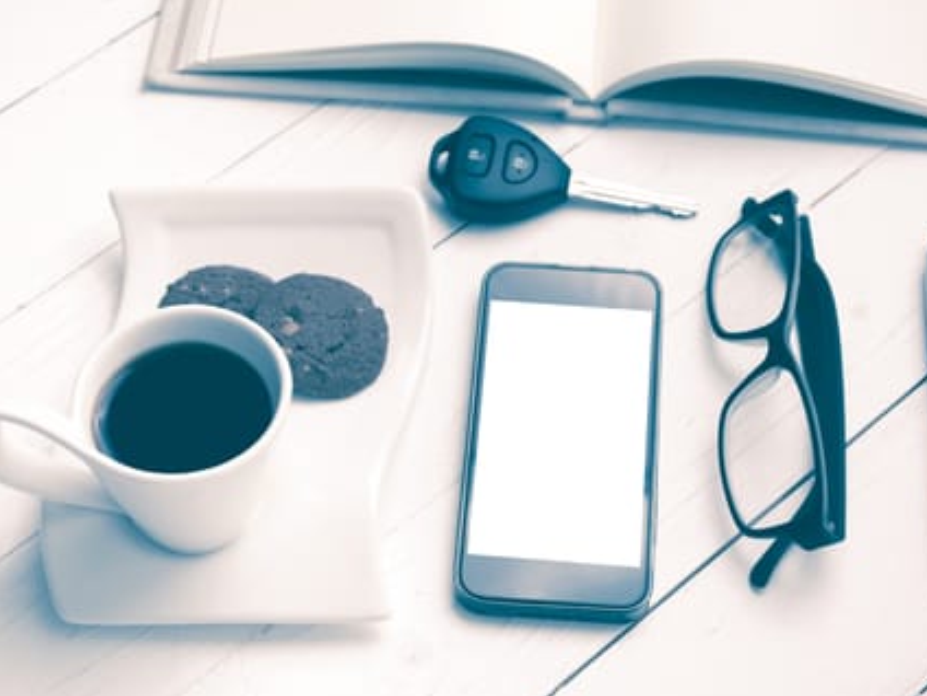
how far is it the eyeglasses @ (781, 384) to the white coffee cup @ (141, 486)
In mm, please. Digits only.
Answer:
247
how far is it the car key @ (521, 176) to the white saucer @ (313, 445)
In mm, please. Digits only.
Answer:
134
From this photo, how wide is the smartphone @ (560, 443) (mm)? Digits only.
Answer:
69
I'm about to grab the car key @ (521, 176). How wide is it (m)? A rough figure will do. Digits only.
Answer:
0.03
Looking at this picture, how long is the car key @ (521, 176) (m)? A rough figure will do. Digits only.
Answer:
0.10
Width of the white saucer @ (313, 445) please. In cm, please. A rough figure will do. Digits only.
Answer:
11
